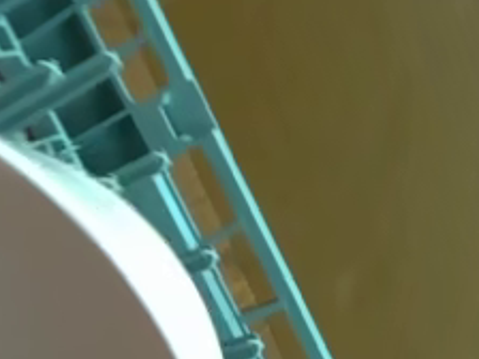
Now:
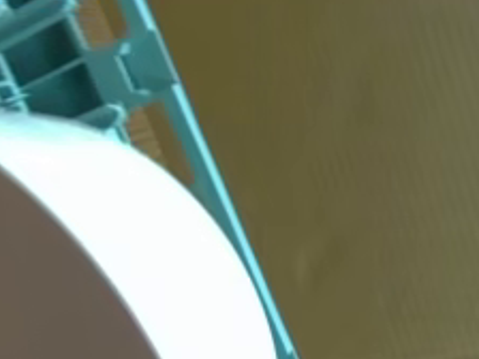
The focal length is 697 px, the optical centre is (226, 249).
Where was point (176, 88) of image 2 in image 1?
[216, 133]
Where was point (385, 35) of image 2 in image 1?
[412, 68]
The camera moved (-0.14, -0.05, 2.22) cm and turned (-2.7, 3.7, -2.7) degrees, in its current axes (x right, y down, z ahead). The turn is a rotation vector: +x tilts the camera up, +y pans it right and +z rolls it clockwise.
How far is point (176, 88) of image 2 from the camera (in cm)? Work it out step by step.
In image 1: (216, 133)
Lens distortion: small
Without the rotation = (216, 133) rotated by (2.7, -3.7, 2.7) degrees = (177, 97)
Shift in y = 97 − 88 = 9 px, too small to triangulate
Estimated depth ≈ 35.1 cm
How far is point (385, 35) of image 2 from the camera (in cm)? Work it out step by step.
In image 1: (412, 68)
Lens distortion: small
Without the rotation = (412, 68) rotated by (2.7, -3.7, 2.7) degrees = (376, 44)
Shift in x = 376 − 385 = -9 px, too small to triangulate
Estimated depth ≈ 47.5 cm
